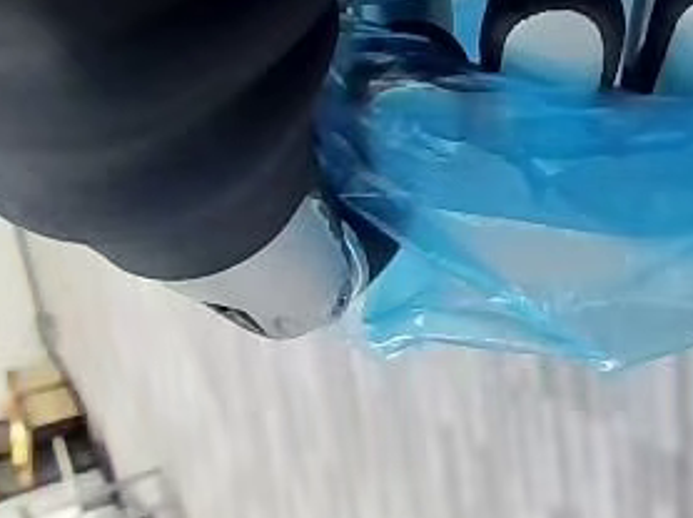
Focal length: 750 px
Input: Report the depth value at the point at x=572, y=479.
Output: The point at x=572, y=479 lies at roughly 102.8 cm from the camera.
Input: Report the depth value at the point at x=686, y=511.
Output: The point at x=686, y=511 lies at roughly 85.4 cm from the camera.
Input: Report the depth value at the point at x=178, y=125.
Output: The point at x=178, y=125 lies at roughly 6.4 cm from the camera.
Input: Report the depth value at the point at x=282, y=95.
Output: The point at x=282, y=95 lies at roughly 7.0 cm from the camera.
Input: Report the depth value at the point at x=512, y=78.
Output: The point at x=512, y=78 lies at roughly 9.4 cm from the camera.
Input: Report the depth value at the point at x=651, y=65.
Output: The point at x=651, y=65 lies at roughly 9.1 cm from the camera.
